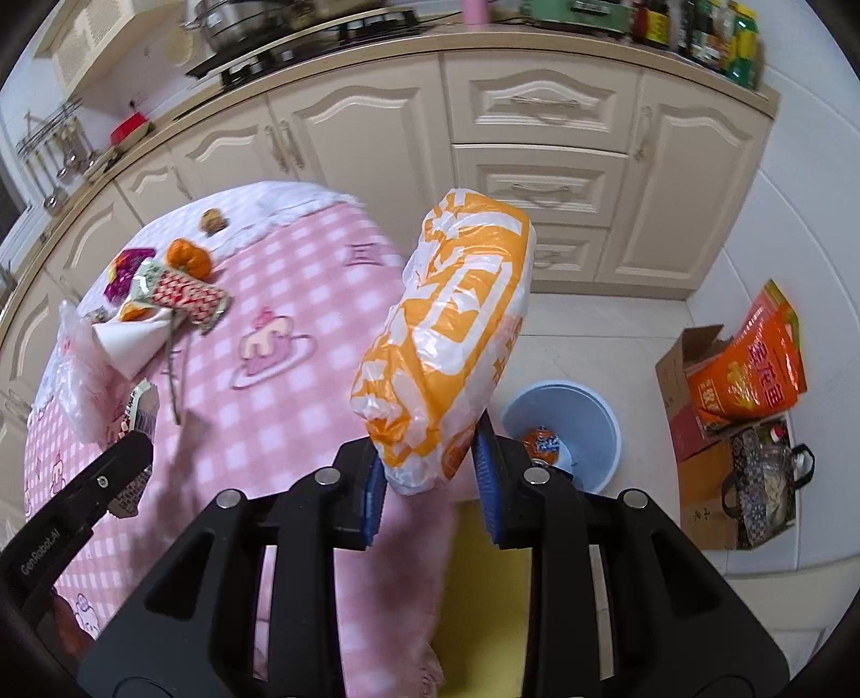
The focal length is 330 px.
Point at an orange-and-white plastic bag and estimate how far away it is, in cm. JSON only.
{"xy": [446, 344], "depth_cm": 9.1}
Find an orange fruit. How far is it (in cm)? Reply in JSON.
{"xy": [188, 258], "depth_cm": 19.5}
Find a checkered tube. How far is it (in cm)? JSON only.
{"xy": [186, 296], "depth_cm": 17.7}
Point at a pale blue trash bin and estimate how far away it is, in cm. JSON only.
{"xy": [562, 435], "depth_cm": 75.5}
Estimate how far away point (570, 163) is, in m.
0.641
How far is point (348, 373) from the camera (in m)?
0.154
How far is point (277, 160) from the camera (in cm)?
70.7
